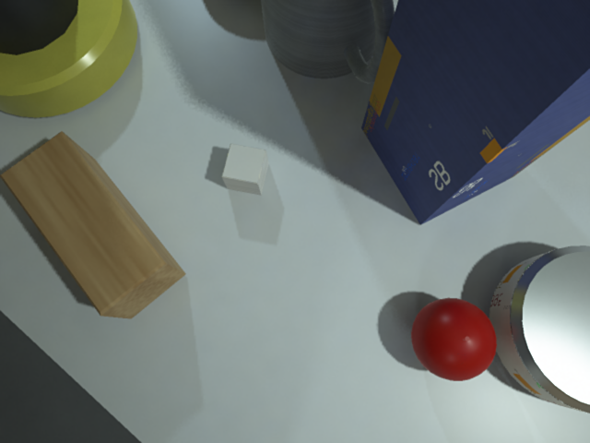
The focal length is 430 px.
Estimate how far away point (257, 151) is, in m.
0.259
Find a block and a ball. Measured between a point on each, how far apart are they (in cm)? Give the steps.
Block: at (92, 228), depth ~ 22.7 cm
Ball: at (454, 339), depth ~ 21.1 cm
Gap across the image ~ 19.2 cm
Depth gap = 22.7 - 21.1 = 1.6 cm
Distance = sqrt(gap across the image**2 + depth gap**2) = sqrt(19.2**2 + 1.6**2) = 19.3 cm
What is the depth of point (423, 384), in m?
0.245
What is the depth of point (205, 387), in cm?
24.7
